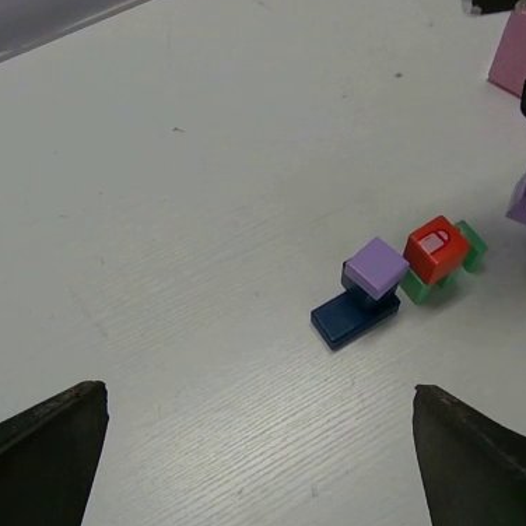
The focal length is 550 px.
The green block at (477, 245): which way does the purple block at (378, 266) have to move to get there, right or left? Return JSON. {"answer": "right"}
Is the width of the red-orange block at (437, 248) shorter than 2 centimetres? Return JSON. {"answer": false}
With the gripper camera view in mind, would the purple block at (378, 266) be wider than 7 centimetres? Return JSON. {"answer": false}
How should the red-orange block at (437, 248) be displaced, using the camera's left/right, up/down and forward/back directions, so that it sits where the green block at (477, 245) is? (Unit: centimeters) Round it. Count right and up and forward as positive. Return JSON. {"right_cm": 4, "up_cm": 1, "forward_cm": 3}
